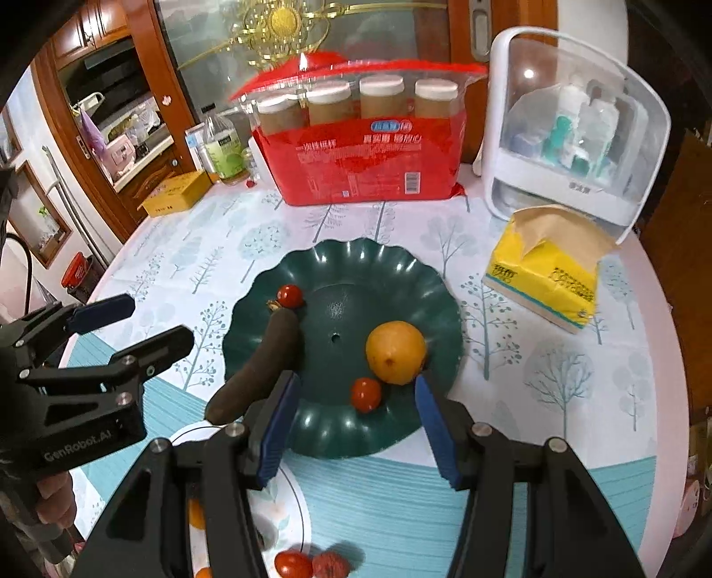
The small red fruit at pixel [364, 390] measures 26 millimeters across.
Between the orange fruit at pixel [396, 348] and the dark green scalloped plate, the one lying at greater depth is the dark green scalloped plate.
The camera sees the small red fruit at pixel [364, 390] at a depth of 219 millimeters.
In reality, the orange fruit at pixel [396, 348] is 50 millimeters wide.
